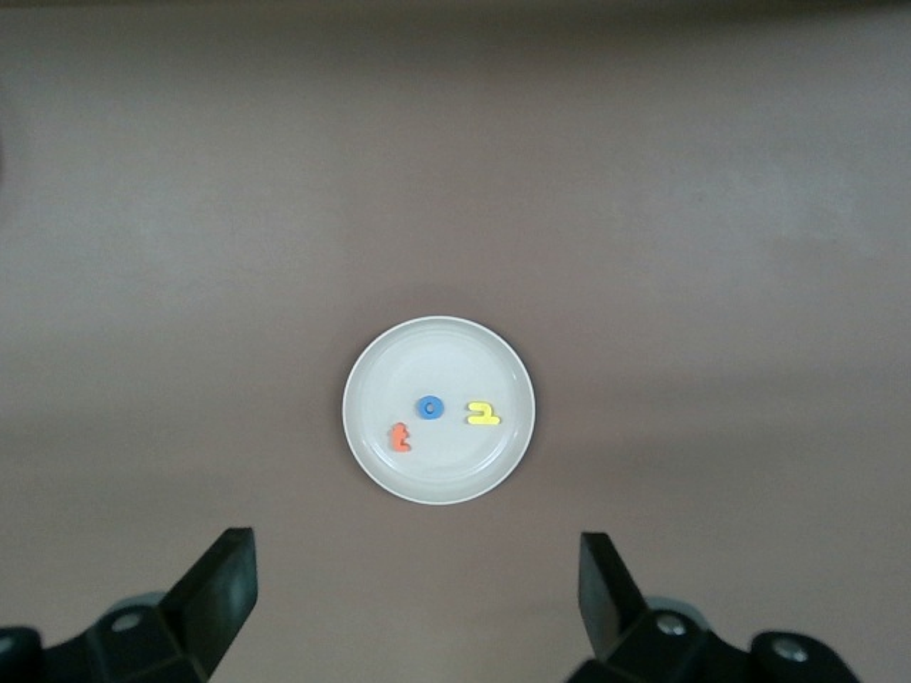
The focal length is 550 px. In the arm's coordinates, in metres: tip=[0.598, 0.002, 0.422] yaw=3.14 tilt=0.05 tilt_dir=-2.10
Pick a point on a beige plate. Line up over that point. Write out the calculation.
Beige plate: pixel (440, 363)
Going straight down, the gripper lands at: (435, 370)
Error right in the picture ≈ 0.005 m
Error up in the picture ≈ 0.007 m
Picture right, in the arm's axes = (cos(yaw), sin(yaw)) = (cos(3.14), sin(3.14)) = (-1.000, 0.002)
Picture up, in the arm's axes = (-sin(yaw), cos(yaw)) = (-0.002, -1.000)
Move = error right × picture right + error up × picture up = 0.005 × (-1.000, 0.002) + 0.007 × (-0.002, -1.000) = (-0.005, -0.007) m
Target = tip + move = (0.598, 0.002) + (-0.005, -0.007) = (0.593, -0.005) m
Distance to move = √((-0.005)² + (-0.007)²) = 0.009 m
Lined up already (within 0.02 m)? 0.009 < 0.02, so yes
